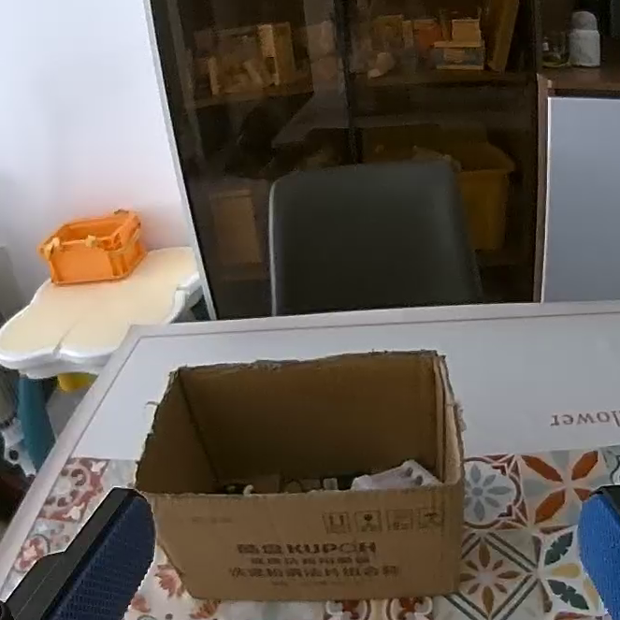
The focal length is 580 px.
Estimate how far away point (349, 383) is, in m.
0.49
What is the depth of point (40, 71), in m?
1.49
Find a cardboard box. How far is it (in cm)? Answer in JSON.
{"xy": [229, 425], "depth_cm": 52.1}
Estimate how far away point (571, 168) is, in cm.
112.7
